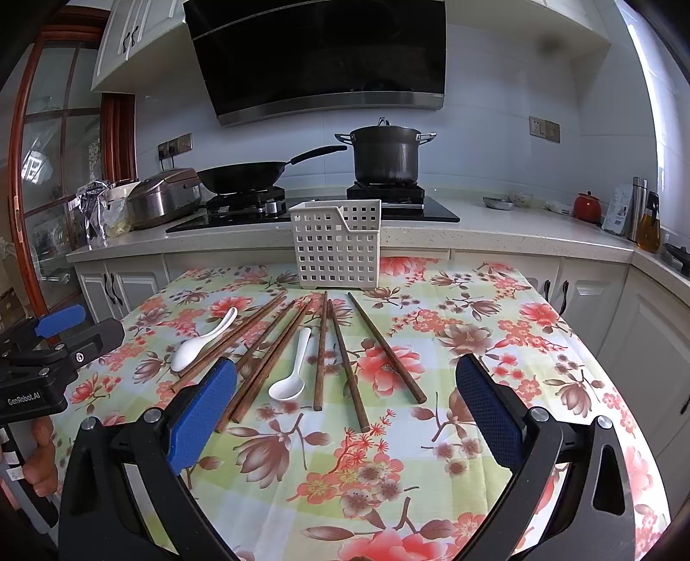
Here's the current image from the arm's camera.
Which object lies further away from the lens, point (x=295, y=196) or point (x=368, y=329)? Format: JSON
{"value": "point (x=295, y=196)"}
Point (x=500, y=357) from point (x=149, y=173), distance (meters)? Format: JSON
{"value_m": 1.695}
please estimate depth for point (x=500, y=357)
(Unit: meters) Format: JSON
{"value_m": 0.278}
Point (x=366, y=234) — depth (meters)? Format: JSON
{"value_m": 0.416}
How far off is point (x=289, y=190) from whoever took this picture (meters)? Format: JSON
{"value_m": 1.064}
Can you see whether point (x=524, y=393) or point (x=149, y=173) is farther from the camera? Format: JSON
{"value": "point (x=149, y=173)"}
